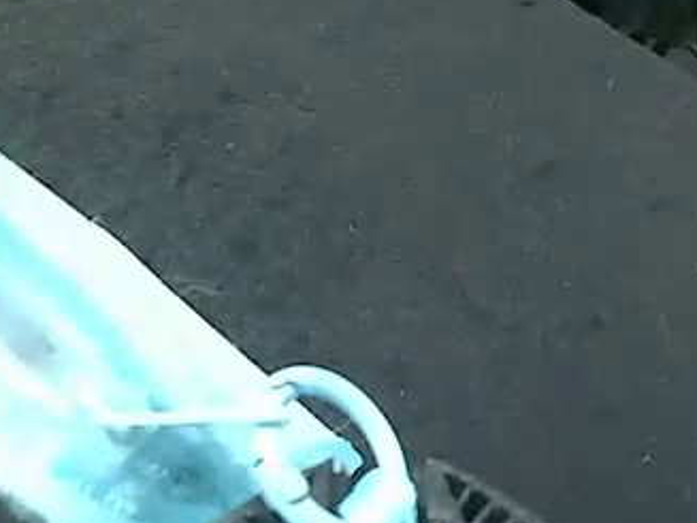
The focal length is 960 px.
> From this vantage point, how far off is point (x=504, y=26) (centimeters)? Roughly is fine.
approximately 43 cm
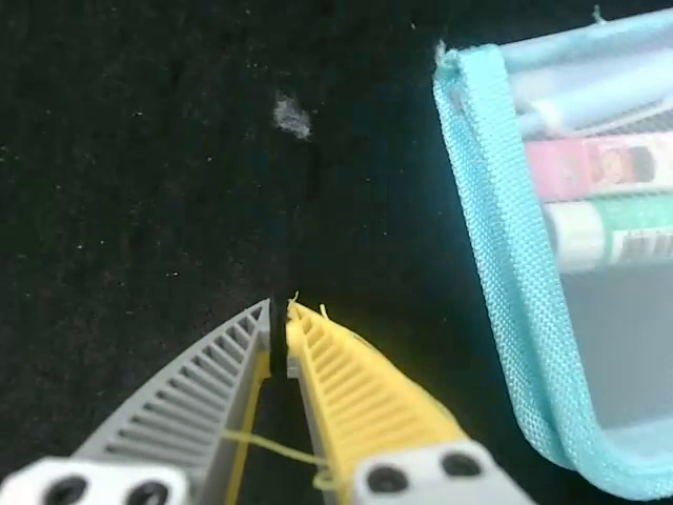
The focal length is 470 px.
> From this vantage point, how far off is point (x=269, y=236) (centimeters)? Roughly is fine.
approximately 17 cm
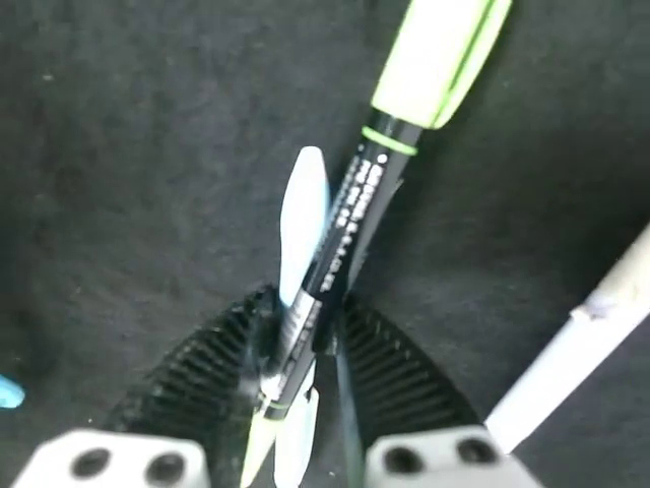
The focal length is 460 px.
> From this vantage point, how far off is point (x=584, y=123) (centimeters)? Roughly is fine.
approximately 10 cm
